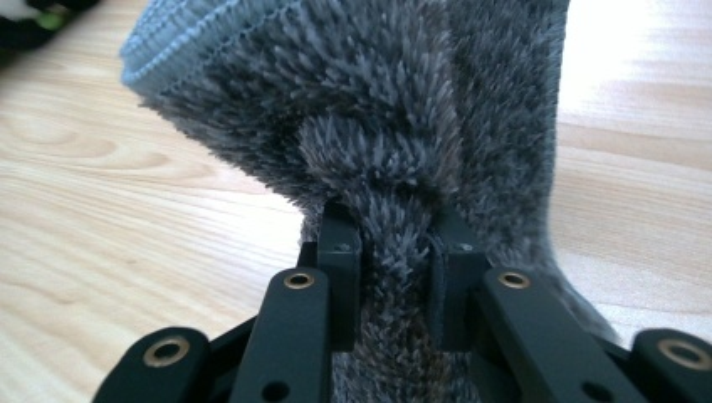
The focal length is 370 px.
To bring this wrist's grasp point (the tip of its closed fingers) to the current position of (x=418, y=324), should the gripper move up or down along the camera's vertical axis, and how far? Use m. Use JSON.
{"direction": "down", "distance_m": 0.022}

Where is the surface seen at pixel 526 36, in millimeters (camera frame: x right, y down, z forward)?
(44, -42, 92)

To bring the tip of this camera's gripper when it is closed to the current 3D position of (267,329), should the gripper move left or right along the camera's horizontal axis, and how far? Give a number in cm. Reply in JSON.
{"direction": "left", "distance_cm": 2.2}

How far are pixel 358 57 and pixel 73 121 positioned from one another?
0.975 ft

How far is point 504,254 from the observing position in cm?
13.5

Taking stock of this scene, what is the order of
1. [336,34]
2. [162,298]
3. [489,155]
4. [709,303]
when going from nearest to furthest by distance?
[336,34], [489,155], [709,303], [162,298]

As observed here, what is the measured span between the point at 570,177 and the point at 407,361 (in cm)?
12.7

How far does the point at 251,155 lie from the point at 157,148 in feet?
0.624

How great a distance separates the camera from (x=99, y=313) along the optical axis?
0.620ft

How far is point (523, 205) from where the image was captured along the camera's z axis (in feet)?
0.424

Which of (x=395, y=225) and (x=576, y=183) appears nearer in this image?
(x=395, y=225)

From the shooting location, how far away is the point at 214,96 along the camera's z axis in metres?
0.070

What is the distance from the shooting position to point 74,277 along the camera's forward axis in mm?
203

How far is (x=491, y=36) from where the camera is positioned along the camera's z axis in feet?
0.294

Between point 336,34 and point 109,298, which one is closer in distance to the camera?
point 336,34

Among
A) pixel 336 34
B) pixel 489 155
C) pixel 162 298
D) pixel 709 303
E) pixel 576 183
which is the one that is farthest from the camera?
pixel 162 298

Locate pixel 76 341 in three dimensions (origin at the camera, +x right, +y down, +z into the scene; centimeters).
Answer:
(-14.2, 7.1, 18.4)

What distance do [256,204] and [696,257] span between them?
196mm

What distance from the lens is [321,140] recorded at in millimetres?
76

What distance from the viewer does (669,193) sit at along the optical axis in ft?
0.505

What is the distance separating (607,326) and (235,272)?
160 millimetres

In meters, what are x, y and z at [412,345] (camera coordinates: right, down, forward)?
(0.014, 0.034, 0.087)

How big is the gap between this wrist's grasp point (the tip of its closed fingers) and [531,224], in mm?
62

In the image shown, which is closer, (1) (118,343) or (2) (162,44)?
(2) (162,44)

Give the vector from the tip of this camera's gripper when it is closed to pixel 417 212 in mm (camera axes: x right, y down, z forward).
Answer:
(5, -4, -33)

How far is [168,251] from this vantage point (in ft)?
0.647

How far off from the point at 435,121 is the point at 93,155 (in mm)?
264
